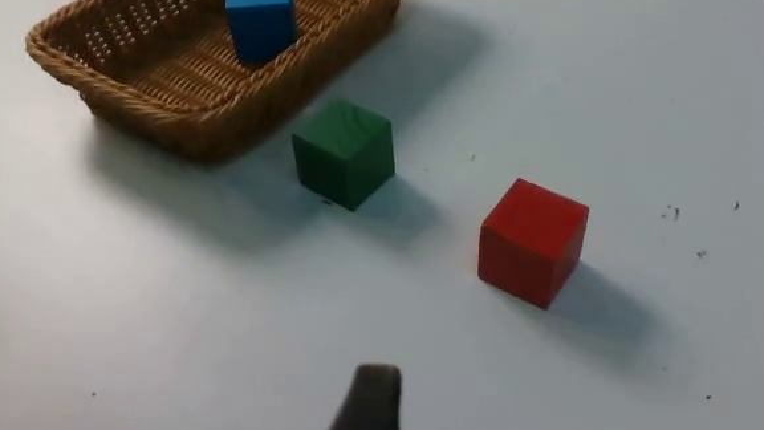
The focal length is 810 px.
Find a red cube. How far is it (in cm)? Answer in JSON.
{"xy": [533, 230], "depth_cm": 47.8}
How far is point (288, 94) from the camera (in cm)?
61.4
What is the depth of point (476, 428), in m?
0.447
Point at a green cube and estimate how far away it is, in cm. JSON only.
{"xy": [342, 146], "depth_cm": 53.4}
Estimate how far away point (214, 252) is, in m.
0.540
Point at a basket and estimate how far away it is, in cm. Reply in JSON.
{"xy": [145, 51], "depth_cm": 67.9}
